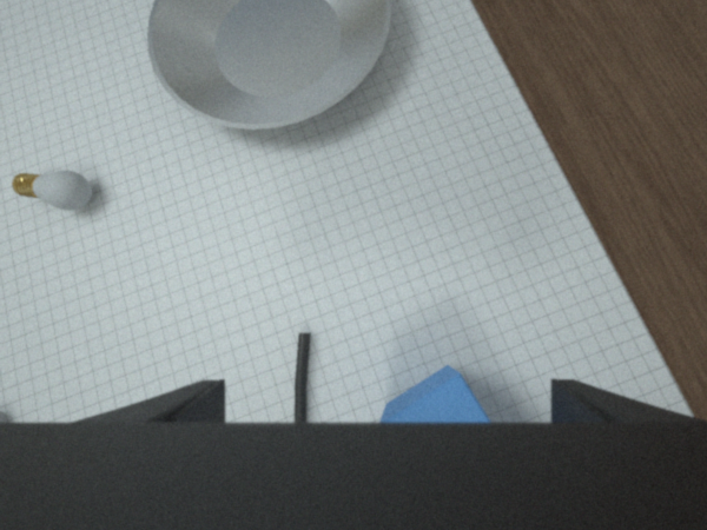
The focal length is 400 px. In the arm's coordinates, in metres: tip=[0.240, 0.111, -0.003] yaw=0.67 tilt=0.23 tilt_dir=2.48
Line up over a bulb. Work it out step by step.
Bulb: pixel (54, 189)
Spot straight below the gripper: (396, 377)
Error right in the image: about -0.186 m
Error up in the image: about 0.100 m
Image right, in the arm's axes = (cos(yaw), sin(yaw)) = (cos(0.67), sin(0.67)) = (0.784, 0.621)
Image up, in the arm's axes = (-sin(yaw), cos(yaw)) = (-0.621, 0.784)
Move = error right * image right + error up * image up = -0.186 * (0.784, 0.621) + 0.100 * (-0.621, 0.784) = (-0.208, -0.037) m
Goal = tip + move = (0.240, 0.111) + (-0.208, -0.037) = (0.032, 0.074) m
Length of the move = sqrt((-0.208)^2 + (-0.037)^2) = 0.211 m
Lined up before moving (within 0.02 m)? 0.211 >= 0.02, so no
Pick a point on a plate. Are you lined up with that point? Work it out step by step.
Plate: pixel (266, 39)
Spot straight below the gripper: (396, 377)
Error right in the image: about -0.080 m
Error up in the image: about 0.204 m
Image right, in the arm's axes = (cos(yaw), sin(yaw)) = (cos(0.67), sin(0.67)) = (0.784, 0.621)
Image up, in the arm's axes = (-sin(yaw), cos(yaw)) = (-0.621, 0.784)
Move = error right * image right + error up * image up = -0.080 * (0.784, 0.621) + 0.204 * (-0.621, 0.784) = (-0.189, 0.110) m
Goal = tip + move = (0.240, 0.111) + (-0.189, 0.110) = (0.051, 0.221) m
Length of the move = sqrt((-0.189)^2 + 0.110^2) = 0.219 m
Lined up (within 0.02 m)? 0.219 >= 0.02, so no
